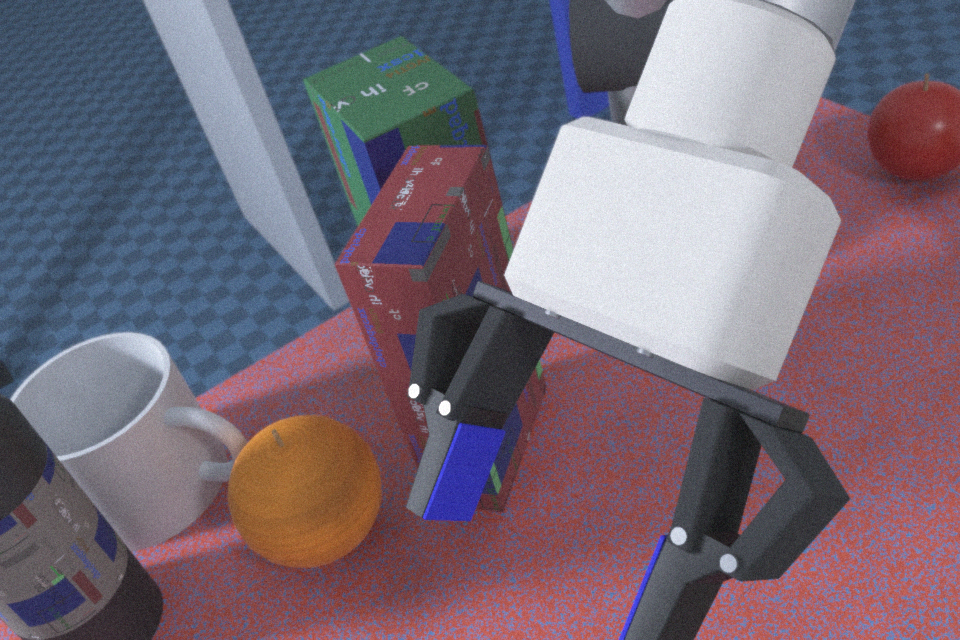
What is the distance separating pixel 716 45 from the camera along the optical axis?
0.857 ft

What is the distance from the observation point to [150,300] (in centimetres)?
220.8

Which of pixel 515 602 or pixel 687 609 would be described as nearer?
pixel 687 609

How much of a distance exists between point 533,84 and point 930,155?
2.077m

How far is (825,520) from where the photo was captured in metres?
0.252

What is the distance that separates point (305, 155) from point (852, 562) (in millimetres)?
2287

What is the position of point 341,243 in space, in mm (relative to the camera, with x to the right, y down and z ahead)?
(-319, -176, 2212)

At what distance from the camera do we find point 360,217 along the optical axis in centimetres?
57.6

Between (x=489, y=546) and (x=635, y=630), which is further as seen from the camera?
(x=489, y=546)

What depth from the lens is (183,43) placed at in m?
1.892

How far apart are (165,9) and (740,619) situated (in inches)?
70.20

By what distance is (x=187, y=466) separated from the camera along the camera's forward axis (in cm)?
50.4

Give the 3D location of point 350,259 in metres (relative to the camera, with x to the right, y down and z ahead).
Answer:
(-0.052, -0.024, 0.386)

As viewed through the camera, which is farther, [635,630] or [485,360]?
[485,360]

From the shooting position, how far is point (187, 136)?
278.1 cm

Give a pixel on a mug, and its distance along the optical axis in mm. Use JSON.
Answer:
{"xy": [146, 456], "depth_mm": 480}

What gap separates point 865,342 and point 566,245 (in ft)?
0.955

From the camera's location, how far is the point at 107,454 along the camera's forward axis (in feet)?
1.529
